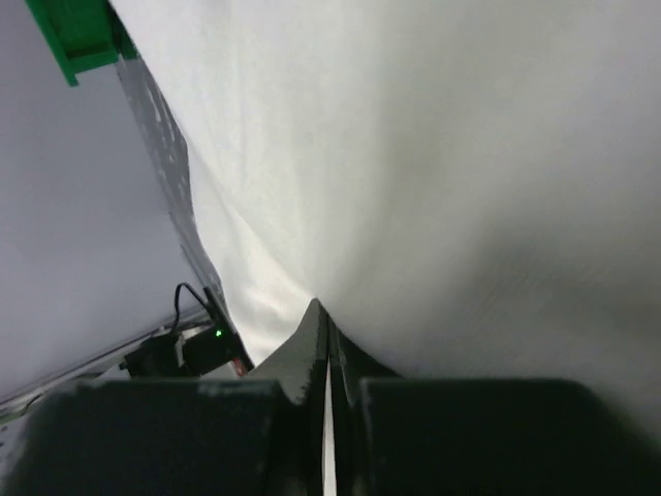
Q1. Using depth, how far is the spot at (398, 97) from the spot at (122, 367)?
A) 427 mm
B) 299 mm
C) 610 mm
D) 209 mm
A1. C)

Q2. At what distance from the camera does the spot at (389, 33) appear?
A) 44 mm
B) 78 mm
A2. B)

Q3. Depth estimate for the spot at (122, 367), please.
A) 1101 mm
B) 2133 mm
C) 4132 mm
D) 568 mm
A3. D)

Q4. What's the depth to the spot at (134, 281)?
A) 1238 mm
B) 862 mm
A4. B)

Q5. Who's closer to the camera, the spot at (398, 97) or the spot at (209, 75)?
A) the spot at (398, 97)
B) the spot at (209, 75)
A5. A)

